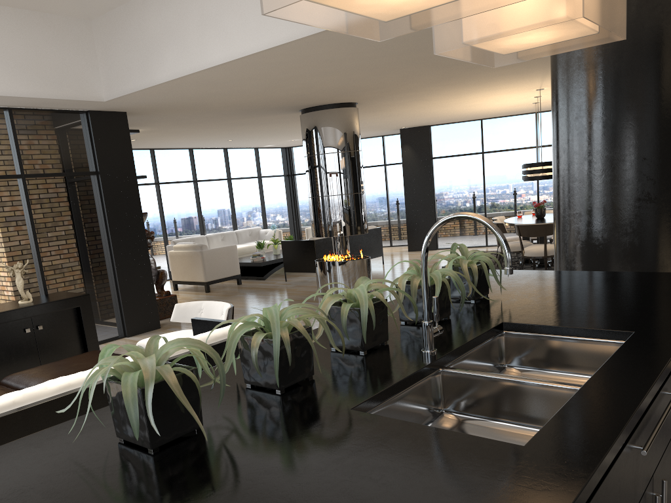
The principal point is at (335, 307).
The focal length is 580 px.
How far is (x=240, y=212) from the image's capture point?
1387 centimetres

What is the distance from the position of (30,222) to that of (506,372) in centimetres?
592

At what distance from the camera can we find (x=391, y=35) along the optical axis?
74.0 inches

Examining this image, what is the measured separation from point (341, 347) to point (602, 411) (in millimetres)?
847

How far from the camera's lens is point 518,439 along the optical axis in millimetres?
1543

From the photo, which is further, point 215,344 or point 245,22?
point 245,22

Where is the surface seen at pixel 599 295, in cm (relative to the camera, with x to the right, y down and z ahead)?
(105, -5, 231)

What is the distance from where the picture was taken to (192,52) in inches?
206

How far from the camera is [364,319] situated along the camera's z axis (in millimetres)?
1732

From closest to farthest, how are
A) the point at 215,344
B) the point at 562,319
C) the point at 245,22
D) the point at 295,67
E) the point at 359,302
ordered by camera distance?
the point at 359,302 < the point at 562,319 < the point at 215,344 < the point at 245,22 < the point at 295,67

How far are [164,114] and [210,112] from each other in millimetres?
588

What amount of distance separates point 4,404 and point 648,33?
3986 millimetres

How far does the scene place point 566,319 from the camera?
1.99 metres

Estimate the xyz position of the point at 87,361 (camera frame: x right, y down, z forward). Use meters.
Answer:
(-1.88, 0.41, 4.38)

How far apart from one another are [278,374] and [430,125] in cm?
1212

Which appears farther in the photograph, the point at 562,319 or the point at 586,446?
the point at 562,319

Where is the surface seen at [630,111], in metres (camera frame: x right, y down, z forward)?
(1.78, -1.18, 3.50)

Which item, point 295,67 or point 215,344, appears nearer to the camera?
point 215,344

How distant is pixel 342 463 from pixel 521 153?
40.5 ft

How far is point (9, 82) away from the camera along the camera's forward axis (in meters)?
5.53

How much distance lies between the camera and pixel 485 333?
193 cm

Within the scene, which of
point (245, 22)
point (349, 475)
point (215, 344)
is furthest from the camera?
point (245, 22)

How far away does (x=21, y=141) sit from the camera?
626 cm
